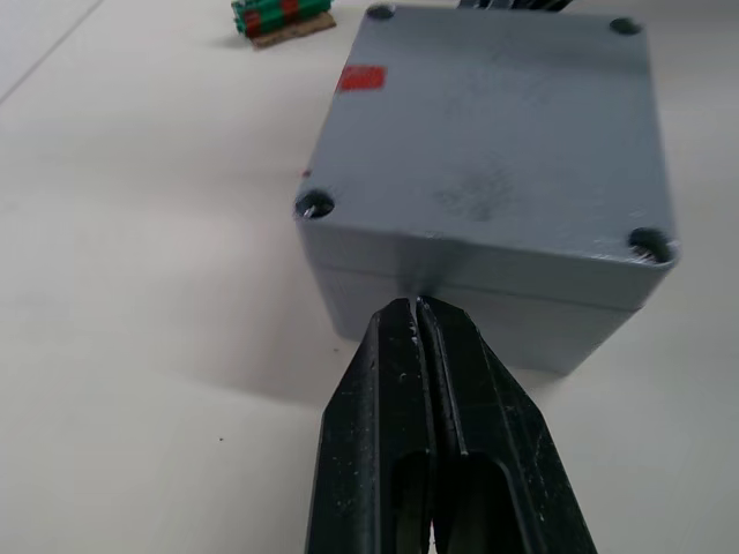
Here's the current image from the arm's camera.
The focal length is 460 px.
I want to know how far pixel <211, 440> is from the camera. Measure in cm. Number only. 12.3
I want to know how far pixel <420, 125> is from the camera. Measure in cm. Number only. 9.9
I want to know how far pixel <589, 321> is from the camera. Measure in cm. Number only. 9.5
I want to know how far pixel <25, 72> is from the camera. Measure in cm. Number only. 22.5
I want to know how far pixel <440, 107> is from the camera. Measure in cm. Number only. 10.2
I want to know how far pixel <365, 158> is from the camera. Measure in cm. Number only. 9.5
